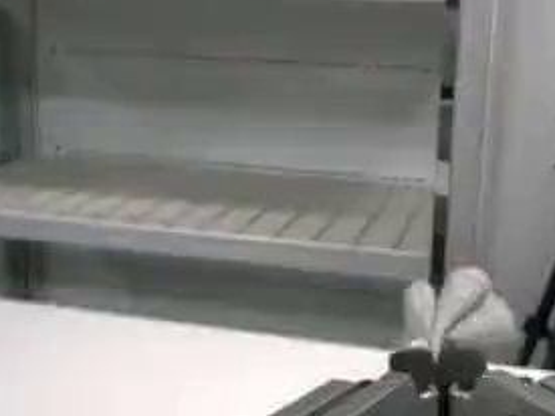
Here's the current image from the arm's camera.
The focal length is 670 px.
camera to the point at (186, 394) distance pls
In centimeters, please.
46.7 cm.
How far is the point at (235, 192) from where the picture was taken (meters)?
1.214 m.
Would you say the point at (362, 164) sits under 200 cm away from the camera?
Yes.
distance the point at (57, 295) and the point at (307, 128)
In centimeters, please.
68.1 cm.
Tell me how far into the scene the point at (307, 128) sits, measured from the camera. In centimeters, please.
129.1 cm.
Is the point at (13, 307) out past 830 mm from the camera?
No.
